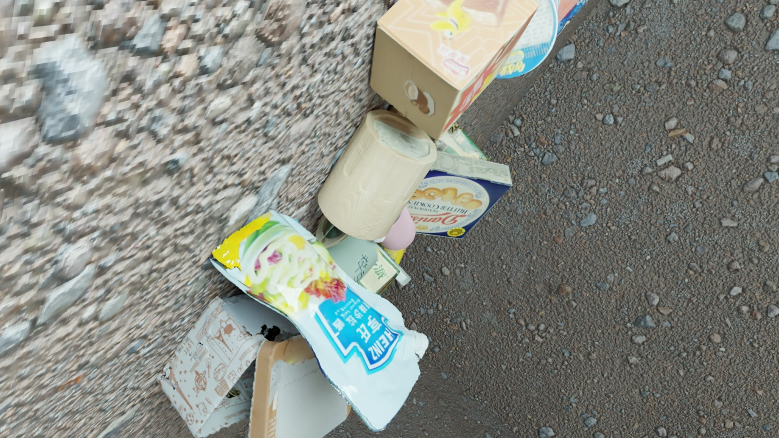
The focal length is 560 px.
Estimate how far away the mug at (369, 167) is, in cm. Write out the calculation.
Endpoints: (411, 122), (340, 230)
Physical size ≈ 13.3 cm
Size in the image = √((411 − 340)² + (230 − 122)²) = 129 px
Depth = focal length × physical size / size in the image = 560 × 13.3 / 129 = 57.7 cm
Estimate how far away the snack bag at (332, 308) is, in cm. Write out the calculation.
Endpoints: (240, 228), (405, 400)
Physical size ≈ 19.8 cm
Size in the image = √((405 − 240)² + (400 − 228)²) = 238 px
Depth = focal length × physical size / size in the image = 560 × 19.8 / 238 = 46.6 cm
